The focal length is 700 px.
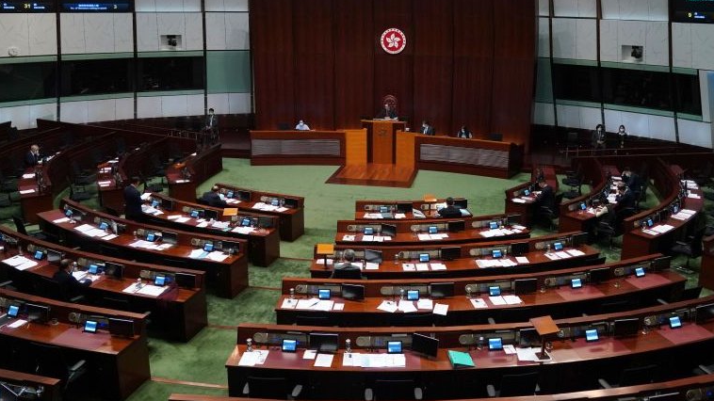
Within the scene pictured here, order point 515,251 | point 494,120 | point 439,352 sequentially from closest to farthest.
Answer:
point 439,352
point 515,251
point 494,120

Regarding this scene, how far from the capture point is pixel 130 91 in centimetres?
2263

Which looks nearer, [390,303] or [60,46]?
[390,303]

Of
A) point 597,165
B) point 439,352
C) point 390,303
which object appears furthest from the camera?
point 597,165

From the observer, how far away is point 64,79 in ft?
71.1

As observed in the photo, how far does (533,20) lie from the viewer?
63.6 feet

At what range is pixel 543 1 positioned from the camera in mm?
20850

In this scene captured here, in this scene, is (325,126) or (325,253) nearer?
(325,253)

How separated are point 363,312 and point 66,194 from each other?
11.1 meters

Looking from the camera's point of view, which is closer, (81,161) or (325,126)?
(81,161)

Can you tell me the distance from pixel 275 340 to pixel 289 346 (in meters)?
0.20

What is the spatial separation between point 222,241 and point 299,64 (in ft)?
36.8

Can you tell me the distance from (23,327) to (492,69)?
49.6 ft

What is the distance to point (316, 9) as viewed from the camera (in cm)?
2090

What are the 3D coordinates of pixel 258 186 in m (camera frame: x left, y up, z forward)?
(2.46, 0.34, 17.77)

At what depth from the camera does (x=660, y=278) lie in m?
9.61

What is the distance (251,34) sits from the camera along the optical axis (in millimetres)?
21255

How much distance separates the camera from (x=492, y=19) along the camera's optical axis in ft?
65.6

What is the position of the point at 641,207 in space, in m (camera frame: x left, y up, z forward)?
(-6.56, -0.16, 15.79)

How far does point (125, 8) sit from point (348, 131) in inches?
318

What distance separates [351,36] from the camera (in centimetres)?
2102

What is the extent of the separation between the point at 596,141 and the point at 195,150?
36.9 feet

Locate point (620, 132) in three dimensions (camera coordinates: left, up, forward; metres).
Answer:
(-7.57, 1.97, 19.79)
